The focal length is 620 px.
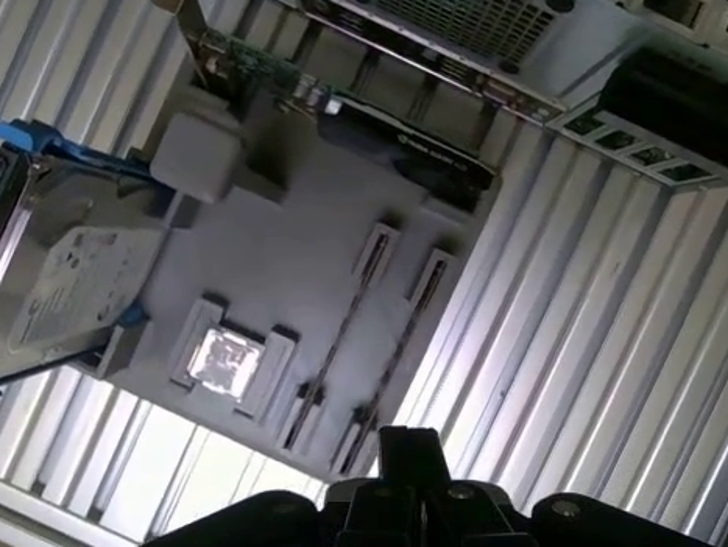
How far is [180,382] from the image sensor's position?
14.54 inches

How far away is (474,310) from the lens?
0.377m

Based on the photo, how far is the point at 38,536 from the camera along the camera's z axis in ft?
1.285

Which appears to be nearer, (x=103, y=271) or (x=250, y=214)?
(x=103, y=271)

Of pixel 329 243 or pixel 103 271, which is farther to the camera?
pixel 329 243

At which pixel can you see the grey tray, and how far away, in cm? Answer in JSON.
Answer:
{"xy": [318, 211], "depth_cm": 36.8}

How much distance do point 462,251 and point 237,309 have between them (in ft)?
0.457

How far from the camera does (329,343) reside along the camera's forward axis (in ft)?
1.223

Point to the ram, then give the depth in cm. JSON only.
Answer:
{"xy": [340, 329], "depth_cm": 37.2}

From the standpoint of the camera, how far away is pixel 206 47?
0.956ft

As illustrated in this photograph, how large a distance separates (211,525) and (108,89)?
13.39 inches

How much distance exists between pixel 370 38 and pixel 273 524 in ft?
1.005

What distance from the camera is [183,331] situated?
36.3 cm

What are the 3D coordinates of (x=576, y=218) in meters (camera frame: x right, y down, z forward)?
(0.129, -0.033, 0.373)

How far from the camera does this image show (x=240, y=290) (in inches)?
14.63

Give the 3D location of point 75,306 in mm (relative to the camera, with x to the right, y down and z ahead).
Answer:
(-139, 16, 296)

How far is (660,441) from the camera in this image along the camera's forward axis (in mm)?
381

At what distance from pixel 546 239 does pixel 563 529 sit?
0.943 feet

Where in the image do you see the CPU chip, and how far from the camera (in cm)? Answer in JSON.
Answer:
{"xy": [229, 357], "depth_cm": 36.3}

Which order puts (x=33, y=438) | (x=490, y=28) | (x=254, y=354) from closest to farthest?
(x=490, y=28)
(x=254, y=354)
(x=33, y=438)
